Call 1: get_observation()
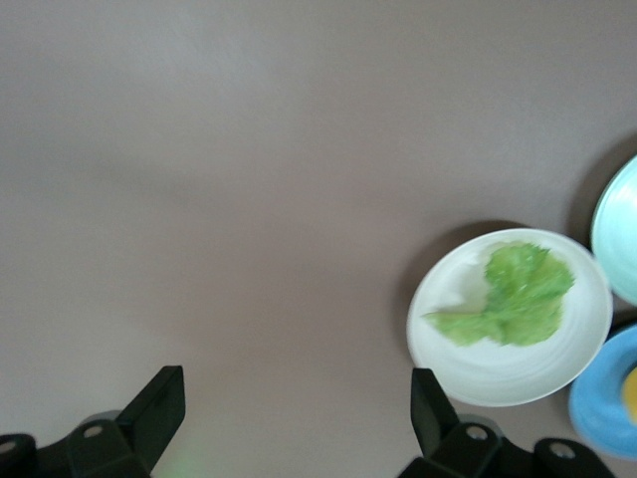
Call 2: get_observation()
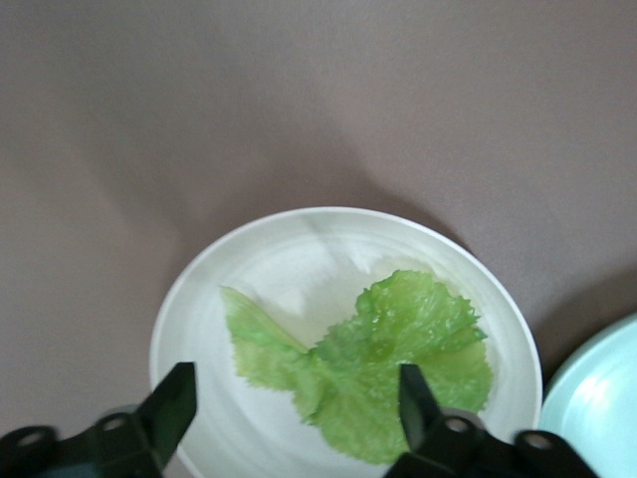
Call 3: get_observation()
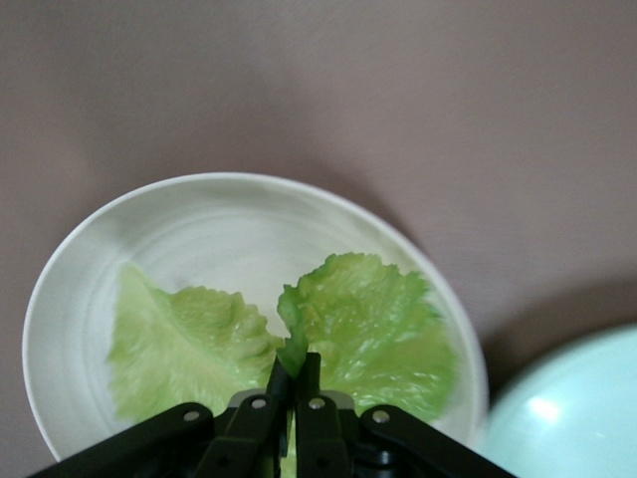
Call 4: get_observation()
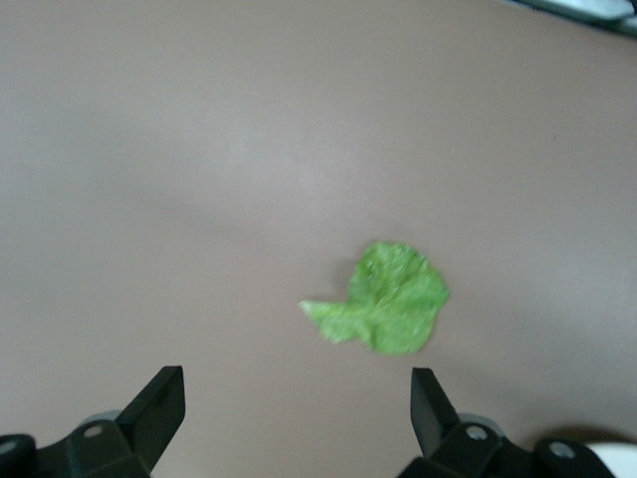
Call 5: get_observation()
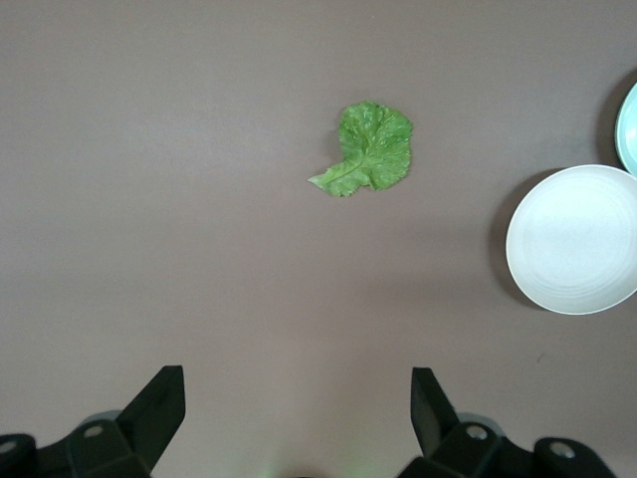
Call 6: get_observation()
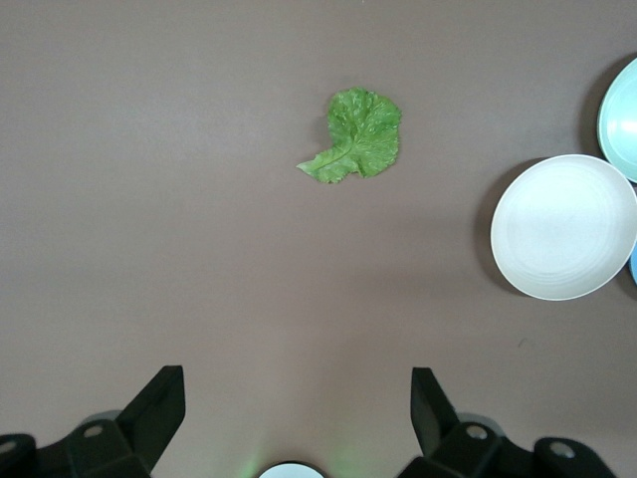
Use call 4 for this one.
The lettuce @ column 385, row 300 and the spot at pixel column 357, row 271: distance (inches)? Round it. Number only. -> 2
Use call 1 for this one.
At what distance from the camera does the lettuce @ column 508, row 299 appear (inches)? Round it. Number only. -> 17
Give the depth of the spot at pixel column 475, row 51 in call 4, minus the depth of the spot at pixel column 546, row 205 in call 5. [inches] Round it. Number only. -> -6
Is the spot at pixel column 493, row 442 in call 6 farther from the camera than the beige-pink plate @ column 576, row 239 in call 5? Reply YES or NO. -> NO
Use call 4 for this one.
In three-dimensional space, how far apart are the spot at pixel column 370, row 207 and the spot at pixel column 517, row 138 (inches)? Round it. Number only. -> 7
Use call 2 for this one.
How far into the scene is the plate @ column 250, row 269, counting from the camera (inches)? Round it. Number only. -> 9
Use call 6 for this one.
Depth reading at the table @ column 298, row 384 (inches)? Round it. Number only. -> 26
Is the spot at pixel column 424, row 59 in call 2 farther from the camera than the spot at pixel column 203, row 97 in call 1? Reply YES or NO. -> NO
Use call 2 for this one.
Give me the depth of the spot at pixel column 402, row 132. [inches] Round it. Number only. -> 8
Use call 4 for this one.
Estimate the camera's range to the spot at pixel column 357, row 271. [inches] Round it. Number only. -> 18
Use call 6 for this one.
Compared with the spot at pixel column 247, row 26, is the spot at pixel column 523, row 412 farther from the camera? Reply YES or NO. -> YES
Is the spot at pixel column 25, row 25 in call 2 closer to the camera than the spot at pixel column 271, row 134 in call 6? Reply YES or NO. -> YES
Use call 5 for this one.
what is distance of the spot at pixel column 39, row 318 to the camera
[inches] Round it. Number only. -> 26
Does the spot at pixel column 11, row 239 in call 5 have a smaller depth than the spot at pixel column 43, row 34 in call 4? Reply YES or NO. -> NO
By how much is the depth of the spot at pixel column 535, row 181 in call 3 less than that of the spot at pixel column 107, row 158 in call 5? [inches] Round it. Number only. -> 17
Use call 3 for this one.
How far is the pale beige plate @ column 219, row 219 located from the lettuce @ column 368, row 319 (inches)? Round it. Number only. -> 3
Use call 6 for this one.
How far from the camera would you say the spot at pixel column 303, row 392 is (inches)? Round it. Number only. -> 26
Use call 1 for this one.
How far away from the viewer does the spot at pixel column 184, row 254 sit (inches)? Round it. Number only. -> 18
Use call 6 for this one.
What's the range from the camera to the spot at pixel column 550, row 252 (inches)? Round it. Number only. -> 24
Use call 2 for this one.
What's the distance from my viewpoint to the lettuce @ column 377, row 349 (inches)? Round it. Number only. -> 9
